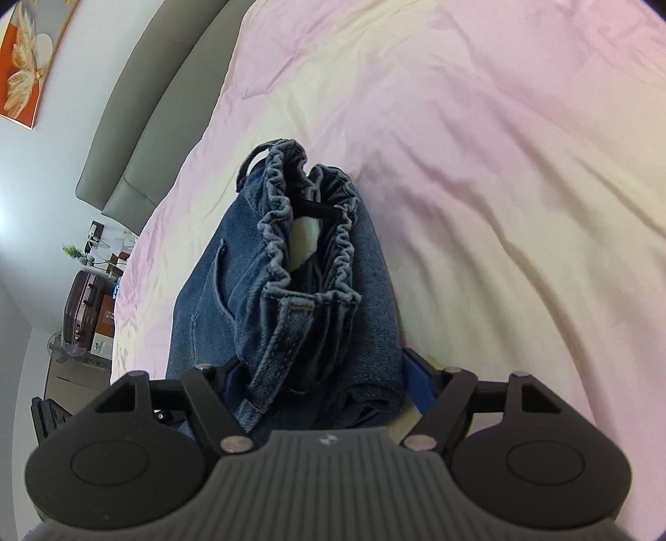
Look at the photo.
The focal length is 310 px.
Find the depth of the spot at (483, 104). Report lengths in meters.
Its depth is about 0.178 m.
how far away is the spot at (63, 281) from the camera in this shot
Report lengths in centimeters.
It's 177.6 cm away.
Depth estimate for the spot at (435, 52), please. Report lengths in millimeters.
The spot at (435, 52) sits about 234 mm away.
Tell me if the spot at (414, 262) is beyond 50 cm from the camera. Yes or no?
no
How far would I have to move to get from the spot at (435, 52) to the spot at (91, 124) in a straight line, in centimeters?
Just about 153.2 cm.
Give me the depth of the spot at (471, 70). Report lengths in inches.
About 7.6 in.
